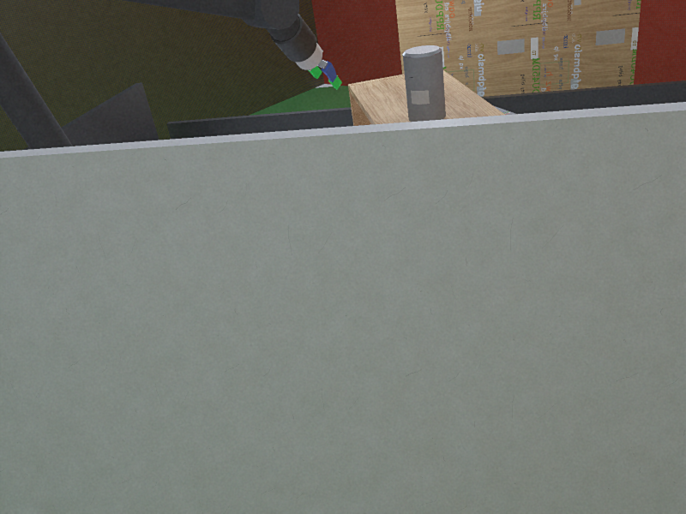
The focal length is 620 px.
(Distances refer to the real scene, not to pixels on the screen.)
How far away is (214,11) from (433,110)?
40.7 cm

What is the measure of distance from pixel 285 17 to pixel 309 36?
11.2 cm

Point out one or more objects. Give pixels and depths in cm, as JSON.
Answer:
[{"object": "can", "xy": [424, 83], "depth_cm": 104.9}]

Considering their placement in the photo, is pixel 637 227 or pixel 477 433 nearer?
pixel 637 227

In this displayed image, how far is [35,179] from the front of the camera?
2.124 feet

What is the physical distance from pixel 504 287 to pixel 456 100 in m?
0.67

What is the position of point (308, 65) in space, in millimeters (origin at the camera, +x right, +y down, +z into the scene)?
(-70, -384, 1253)

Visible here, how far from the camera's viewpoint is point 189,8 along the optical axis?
104.3 cm

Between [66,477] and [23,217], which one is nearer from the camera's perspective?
[23,217]

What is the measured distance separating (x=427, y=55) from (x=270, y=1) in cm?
28.4

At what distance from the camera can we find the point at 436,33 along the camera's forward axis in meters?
2.21

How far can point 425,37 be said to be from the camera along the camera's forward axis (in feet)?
7.29

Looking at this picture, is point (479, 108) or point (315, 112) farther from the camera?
point (315, 112)

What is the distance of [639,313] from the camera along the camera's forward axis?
58.9 centimetres

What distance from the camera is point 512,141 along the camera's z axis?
0.53 metres

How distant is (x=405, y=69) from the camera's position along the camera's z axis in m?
1.06

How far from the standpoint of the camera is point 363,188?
0.58 meters

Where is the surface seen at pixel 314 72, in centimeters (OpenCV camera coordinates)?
(-6.2, -40.0, 135.3)
